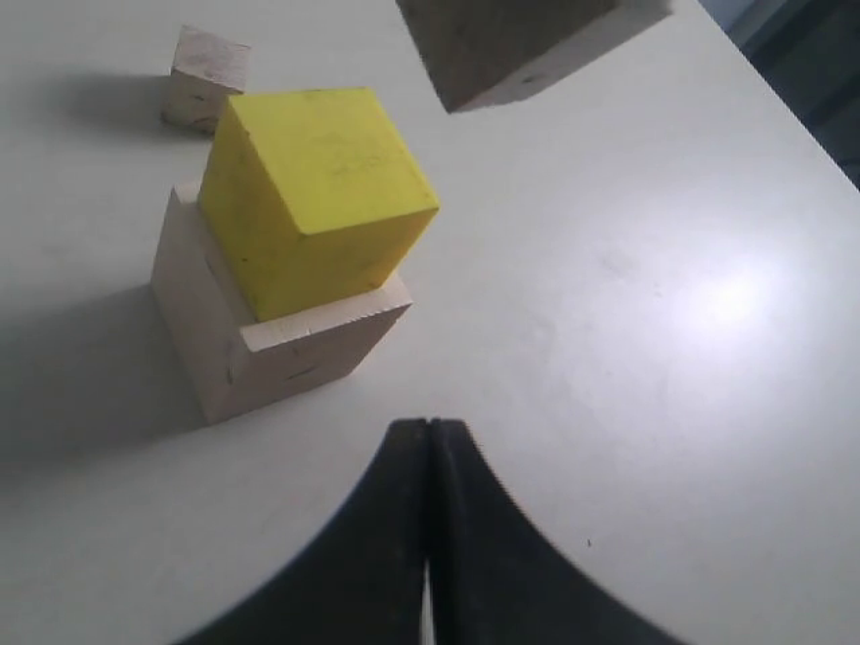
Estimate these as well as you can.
Of the yellow cube located at 317,200 and the smallest pale cube located at 210,66, the smaller one in real life is the smallest pale cube.
Sliding the smallest pale cube located at 210,66 over to the yellow cube located at 317,200 would move it in the image in this vertical direction: down.
To be horizontally centred in the photo, the smallest pale cube located at 210,66 would need to move right.
Relative to the yellow cube located at 317,200, the smallest pale cube located at 210,66 in camera depth is farther.
